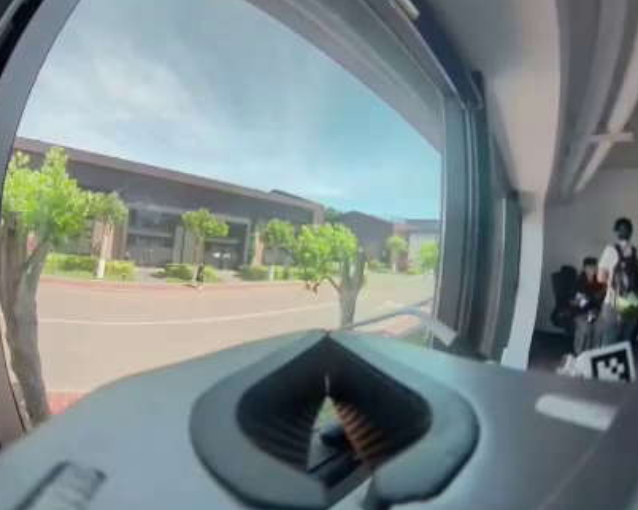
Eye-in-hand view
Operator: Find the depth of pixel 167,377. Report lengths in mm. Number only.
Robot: 68
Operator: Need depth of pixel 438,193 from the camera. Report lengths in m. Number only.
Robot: 0.55
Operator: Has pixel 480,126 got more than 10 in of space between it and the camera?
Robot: Yes.
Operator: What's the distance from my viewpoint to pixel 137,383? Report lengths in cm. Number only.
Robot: 6
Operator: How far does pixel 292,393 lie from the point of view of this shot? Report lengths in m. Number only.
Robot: 0.09
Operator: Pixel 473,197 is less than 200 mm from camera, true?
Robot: No.
